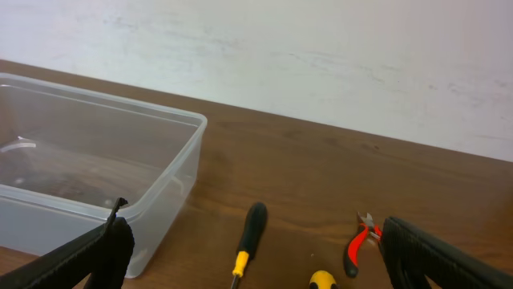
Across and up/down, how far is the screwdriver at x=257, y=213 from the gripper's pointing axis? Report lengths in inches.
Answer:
Shift 0.1 in right and 5.7 in down.
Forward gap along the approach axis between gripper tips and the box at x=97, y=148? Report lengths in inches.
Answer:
Around 10.8 in forward.
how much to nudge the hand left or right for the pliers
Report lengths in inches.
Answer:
That's 5.8 in right.
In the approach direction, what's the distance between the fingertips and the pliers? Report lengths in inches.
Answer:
Looks like 7.6 in.
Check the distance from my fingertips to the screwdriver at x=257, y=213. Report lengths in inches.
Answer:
Something like 9.4 in.
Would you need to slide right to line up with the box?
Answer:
no
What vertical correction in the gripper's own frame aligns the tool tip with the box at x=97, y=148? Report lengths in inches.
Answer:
Go 3.8 in down.
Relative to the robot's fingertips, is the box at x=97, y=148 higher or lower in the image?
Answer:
The box at x=97, y=148 is higher in the image.
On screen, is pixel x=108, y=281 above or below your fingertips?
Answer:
In the camera image, pixel x=108, y=281 is below the fingertips.
